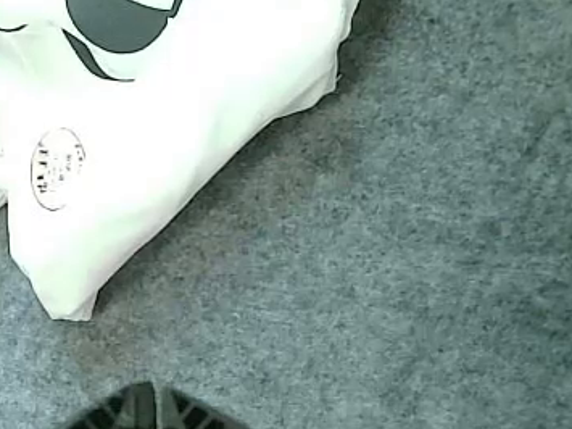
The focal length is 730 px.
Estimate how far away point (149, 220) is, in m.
0.22
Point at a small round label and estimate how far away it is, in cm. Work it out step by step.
Location: (57, 163)
Edge pixels: (40, 205), (69, 131)
Size in pixels = √((69 − 40)² + (205 − 131)²) = 79 px
True size ≈ 2.4 cm
Distance = focal length × true size / size in pixels = 730 × 2.4 / 79 = 22.2 cm
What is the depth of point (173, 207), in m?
0.22
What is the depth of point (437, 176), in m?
0.22
